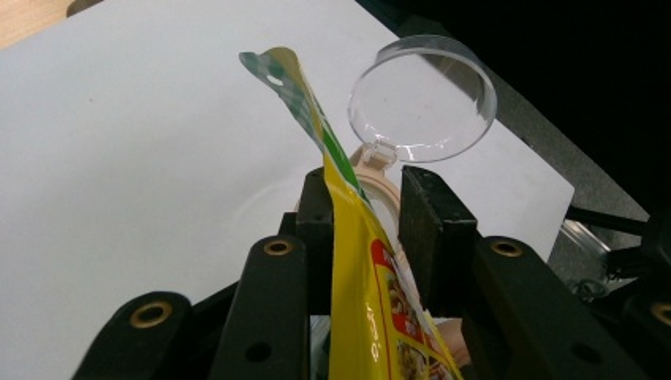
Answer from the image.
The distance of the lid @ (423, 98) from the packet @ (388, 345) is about 157 mm.
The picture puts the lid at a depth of 195 mm.
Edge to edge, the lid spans 76 mm.
